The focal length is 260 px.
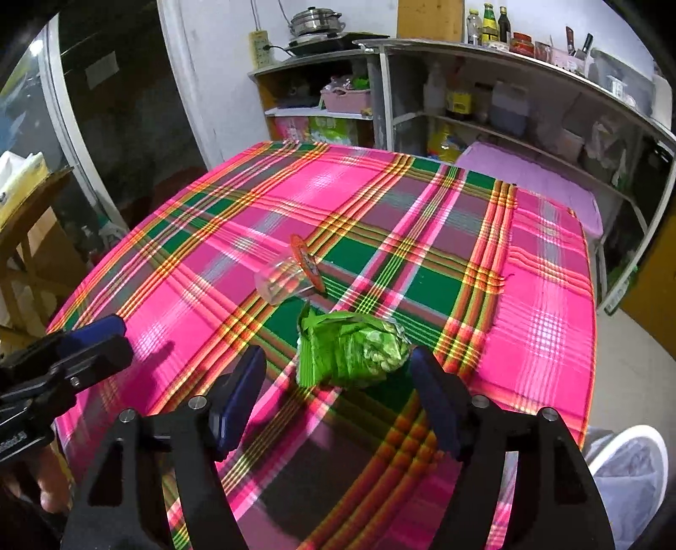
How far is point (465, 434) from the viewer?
62mm

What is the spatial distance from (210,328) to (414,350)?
0.156 m

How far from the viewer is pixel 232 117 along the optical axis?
1.043 m

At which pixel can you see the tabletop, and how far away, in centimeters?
[545, 296], 16.1 centimeters

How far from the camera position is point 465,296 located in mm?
175

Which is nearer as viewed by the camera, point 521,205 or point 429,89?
point 521,205

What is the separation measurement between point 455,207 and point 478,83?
3.095ft

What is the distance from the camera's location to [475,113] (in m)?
0.786

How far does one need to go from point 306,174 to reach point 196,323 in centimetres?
24.4

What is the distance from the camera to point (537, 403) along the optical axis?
0.375ft

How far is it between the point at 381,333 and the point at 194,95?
1.346 metres

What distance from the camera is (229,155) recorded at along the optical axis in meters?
1.161

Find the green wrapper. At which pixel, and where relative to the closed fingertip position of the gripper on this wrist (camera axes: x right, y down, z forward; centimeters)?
(351, 351), offset (0.7, 0.0, 0.9)

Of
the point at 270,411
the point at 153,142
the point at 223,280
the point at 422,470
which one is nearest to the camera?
the point at 422,470

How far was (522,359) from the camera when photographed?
135 mm

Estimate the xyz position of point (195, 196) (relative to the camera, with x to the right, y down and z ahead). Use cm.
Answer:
(-22.5, -14.0, 35.5)

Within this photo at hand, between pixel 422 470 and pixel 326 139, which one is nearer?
pixel 422 470

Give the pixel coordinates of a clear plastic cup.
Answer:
(285,281)

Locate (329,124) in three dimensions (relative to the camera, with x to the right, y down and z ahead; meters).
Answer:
(-0.032, -0.721, 1.016)

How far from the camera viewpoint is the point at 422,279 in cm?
19.2
